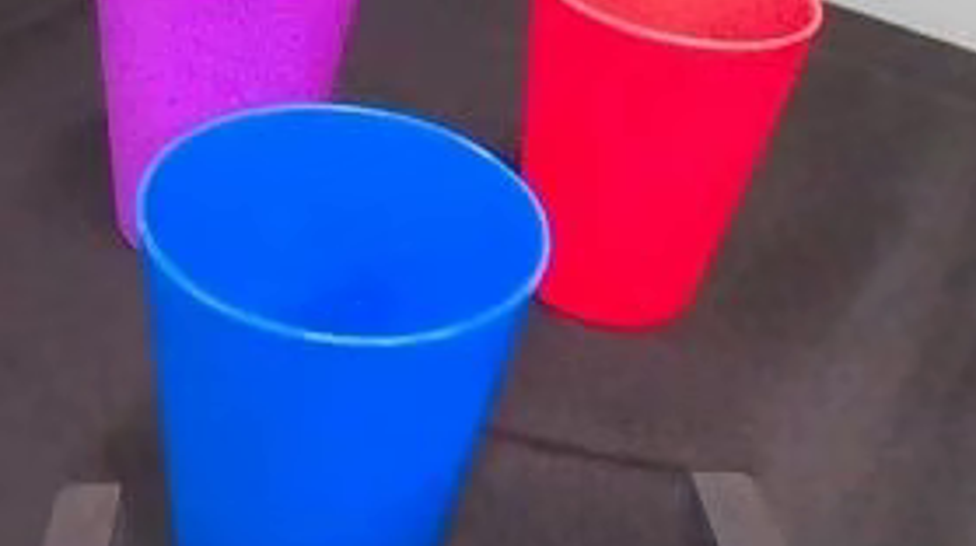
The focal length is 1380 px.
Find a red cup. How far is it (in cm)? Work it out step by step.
Location: (648, 43)
Edge pixels: (525, 116), (766, 137)
Span in pixels = sqrt((766 - 525)^2 + (137 - 116)^2) = 242 px
Real span ≈ 5.2 cm
Depth = focal length * real span / span in pixels = 1380 * 5.2 / 242 = 29.7 cm
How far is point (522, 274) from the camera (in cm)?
21.1
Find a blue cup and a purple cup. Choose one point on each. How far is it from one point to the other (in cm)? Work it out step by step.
Blue cup: at (341, 257), depth ≈ 25.3 cm
Purple cup: at (183, 29), depth ≈ 28.9 cm
Offset across the image ≈ 5.4 cm
Depth offset = 28.9 - 25.3 = 3.6 cm
Distance = sqrt(offset across the image^2 + depth offset^2) = sqrt(5.4^2 + 3.6^2) = 6.5 cm
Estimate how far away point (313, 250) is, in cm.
25.2
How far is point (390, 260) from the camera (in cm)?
25.0
